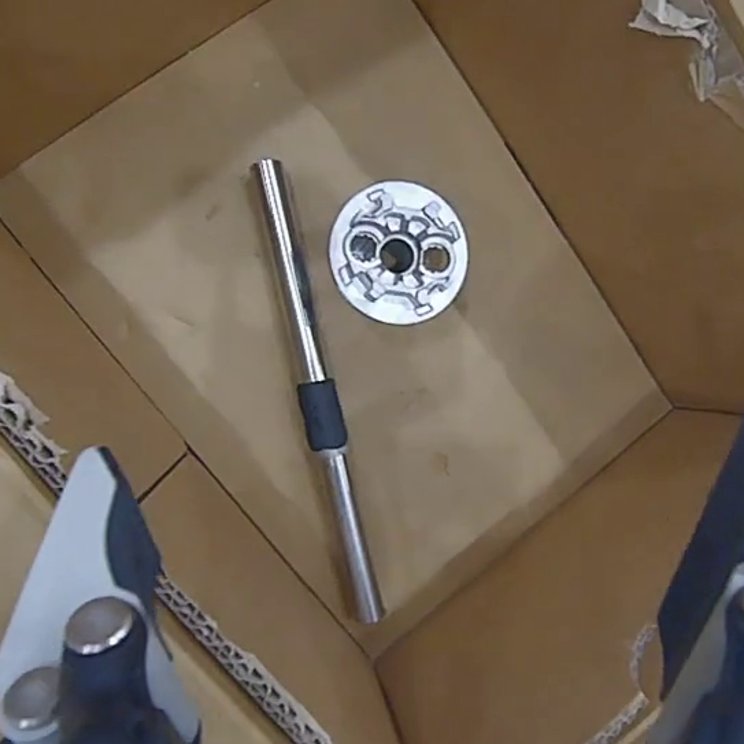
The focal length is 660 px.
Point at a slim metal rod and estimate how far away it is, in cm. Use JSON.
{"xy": [322, 417], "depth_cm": 31.2}
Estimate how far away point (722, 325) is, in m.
0.290
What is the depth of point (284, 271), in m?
0.306
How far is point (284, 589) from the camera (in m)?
0.288
